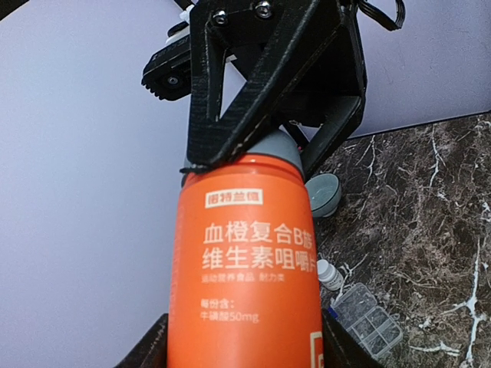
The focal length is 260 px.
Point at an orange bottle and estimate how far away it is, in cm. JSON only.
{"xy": [244, 308], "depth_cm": 6.6}
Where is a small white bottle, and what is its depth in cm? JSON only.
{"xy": [330, 276], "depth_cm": 38.7}
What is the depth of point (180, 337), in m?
0.067
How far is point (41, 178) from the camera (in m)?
0.495
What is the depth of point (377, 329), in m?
0.296
